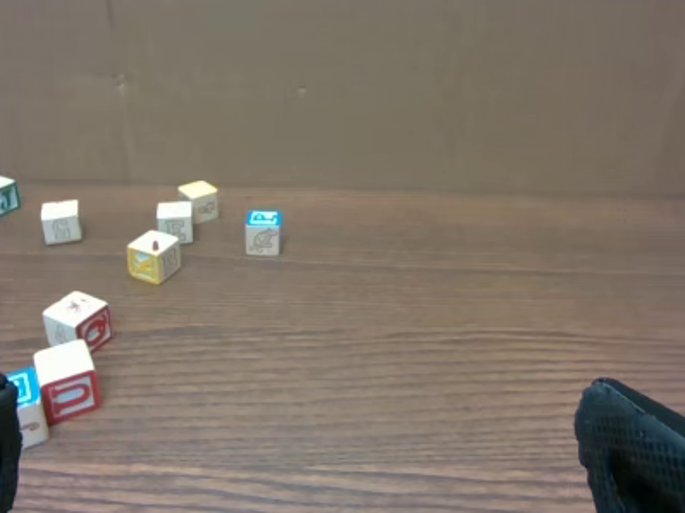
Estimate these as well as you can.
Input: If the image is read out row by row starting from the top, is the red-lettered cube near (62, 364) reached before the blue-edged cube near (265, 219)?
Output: no
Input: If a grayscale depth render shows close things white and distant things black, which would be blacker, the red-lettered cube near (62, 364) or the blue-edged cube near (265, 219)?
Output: the blue-edged cube
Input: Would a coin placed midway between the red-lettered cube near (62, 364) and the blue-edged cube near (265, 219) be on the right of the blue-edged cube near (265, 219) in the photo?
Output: no
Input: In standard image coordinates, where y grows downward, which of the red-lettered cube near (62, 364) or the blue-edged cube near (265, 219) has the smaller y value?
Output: the blue-edged cube
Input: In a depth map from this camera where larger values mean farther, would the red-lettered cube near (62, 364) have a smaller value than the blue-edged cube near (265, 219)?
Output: yes
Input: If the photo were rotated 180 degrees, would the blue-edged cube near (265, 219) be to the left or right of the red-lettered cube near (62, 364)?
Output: left
